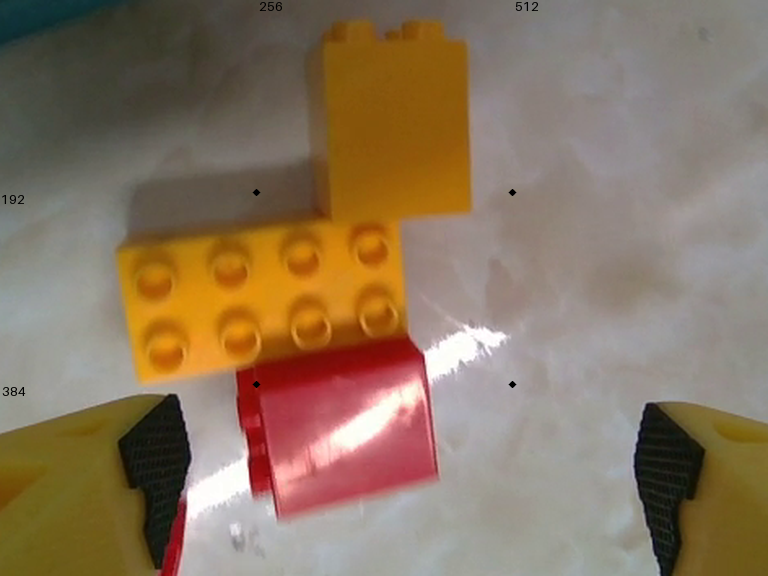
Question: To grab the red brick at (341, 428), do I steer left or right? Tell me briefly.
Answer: Confirmed: left.

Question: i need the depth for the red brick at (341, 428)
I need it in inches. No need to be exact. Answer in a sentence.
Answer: It's roughly 6 inches from the lens.

